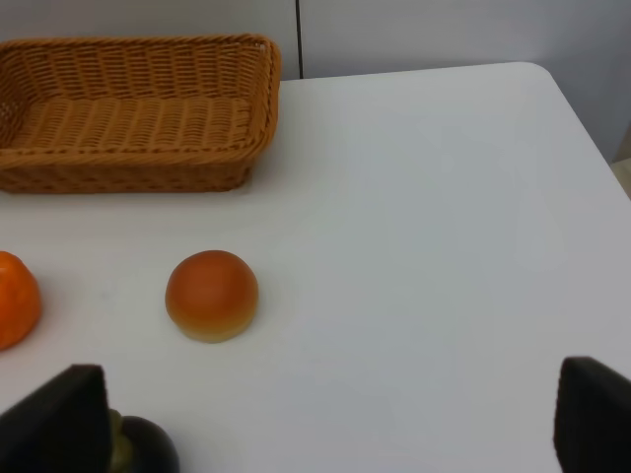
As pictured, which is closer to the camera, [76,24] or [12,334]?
[12,334]

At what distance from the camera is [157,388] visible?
416 mm

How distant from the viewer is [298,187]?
55.6cm

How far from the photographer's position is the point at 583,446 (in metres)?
0.111

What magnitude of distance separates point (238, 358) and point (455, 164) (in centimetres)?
28.7

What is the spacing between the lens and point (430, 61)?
0.710 m

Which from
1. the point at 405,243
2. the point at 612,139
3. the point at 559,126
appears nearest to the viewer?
the point at 405,243

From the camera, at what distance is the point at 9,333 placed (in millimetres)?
414

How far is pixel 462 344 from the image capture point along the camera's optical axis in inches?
17.31

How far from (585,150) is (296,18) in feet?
1.089

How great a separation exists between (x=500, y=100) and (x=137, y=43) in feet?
1.265

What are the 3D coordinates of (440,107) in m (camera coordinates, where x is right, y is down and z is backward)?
(0.131, -0.138, -0.642)

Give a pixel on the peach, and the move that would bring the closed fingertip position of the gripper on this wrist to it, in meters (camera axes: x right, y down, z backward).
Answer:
(211, 295), offset (-0.075, 0.010, -0.292)

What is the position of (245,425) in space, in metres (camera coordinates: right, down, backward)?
(-0.048, 0.124, -0.398)

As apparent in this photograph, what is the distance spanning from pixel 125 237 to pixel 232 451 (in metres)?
0.214

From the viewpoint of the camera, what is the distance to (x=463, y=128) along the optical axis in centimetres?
61.7

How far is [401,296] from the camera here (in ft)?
1.542

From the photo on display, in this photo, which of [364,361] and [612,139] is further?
[612,139]
